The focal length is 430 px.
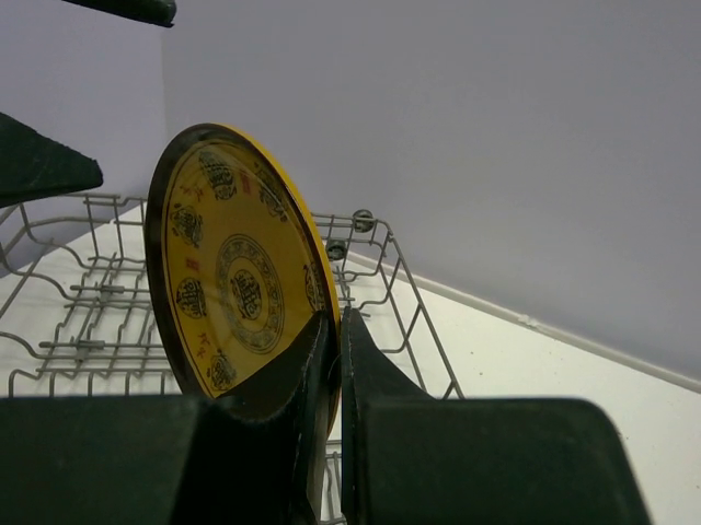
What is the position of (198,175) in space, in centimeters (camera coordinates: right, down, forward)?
(-6.8, -4.0, 19.0)

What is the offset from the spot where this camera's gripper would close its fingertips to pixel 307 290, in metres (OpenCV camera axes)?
(-0.011, -0.010, 0.008)

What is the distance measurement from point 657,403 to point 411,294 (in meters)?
0.33

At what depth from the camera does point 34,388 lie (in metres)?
0.39

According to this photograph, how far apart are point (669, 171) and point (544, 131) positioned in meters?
0.14

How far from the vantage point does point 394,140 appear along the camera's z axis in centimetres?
56.5

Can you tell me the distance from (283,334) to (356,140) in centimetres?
45.3

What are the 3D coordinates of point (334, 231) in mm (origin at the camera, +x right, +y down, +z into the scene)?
(-25, -48, 599)

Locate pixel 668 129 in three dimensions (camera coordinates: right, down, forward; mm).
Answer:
(335, -145, 454)

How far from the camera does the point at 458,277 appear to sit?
0.63 m

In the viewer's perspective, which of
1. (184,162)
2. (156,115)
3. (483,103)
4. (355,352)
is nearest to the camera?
(355,352)

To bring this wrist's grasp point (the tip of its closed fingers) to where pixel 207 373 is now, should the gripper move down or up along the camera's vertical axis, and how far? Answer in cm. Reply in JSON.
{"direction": "down", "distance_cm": 3.6}

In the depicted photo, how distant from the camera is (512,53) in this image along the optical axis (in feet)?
1.54

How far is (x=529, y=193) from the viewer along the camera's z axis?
538 millimetres

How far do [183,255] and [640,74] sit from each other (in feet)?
1.57

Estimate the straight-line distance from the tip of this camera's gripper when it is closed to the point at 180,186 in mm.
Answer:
107

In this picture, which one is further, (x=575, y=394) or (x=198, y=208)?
(x=575, y=394)

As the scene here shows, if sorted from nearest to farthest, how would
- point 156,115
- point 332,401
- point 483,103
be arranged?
point 332,401 → point 483,103 → point 156,115

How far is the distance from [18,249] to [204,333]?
0.45 meters

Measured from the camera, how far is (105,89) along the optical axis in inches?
21.96

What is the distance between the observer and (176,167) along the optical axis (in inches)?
7.66

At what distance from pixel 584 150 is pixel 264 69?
41.4 cm

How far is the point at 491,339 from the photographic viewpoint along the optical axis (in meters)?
0.56

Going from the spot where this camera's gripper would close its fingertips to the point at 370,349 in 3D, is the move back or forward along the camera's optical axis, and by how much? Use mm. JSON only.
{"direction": "back", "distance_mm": 42}

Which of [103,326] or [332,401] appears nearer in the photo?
[332,401]

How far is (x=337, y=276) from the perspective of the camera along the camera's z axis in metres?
0.60

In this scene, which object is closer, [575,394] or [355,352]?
[355,352]
